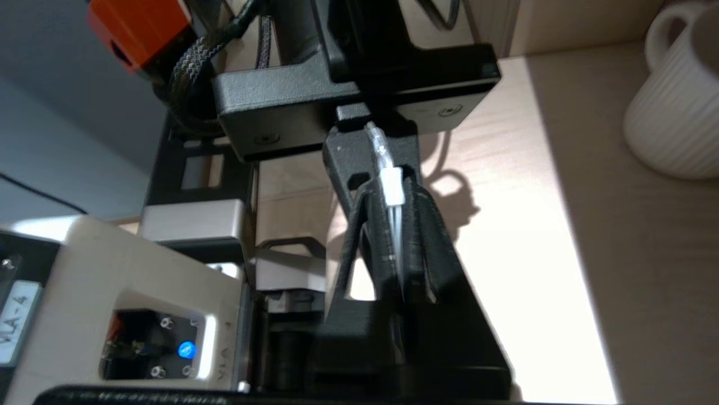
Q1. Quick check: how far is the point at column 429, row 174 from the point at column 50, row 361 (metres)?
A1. Somewhere around 0.299 m.

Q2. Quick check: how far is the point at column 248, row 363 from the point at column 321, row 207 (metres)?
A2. Somewhere around 0.844 m.

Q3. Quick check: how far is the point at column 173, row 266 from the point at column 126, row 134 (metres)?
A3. Somewhere around 0.870 m.

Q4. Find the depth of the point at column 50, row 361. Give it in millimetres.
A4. Its depth is about 201 mm.

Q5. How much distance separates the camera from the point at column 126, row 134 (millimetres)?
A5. 996 mm or so.

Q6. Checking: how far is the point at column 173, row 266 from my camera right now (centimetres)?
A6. 31.9 cm.

